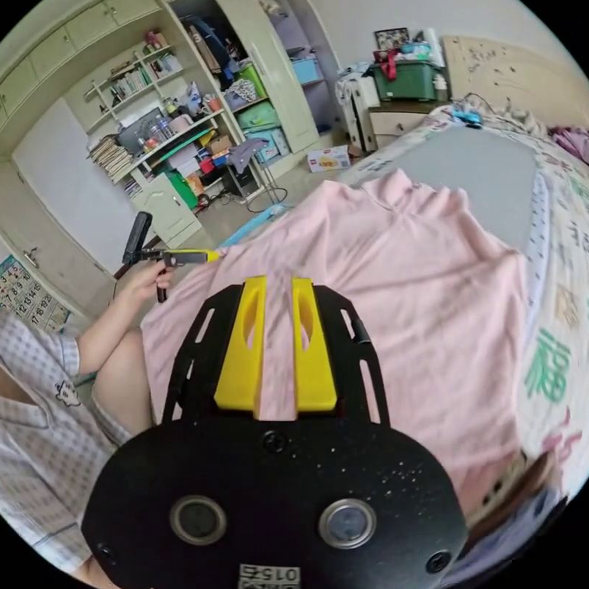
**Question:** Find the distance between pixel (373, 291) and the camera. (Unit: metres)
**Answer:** 0.308 metres.

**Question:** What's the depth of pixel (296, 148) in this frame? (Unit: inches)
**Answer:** 79.7 inches.

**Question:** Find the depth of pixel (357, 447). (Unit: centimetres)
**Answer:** 4.5 centimetres.

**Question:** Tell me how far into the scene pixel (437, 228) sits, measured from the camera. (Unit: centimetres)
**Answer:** 33.6 centimetres.

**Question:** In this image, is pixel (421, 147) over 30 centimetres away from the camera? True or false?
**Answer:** True.

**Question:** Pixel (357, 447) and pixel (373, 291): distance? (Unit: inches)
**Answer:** 11.3 inches.

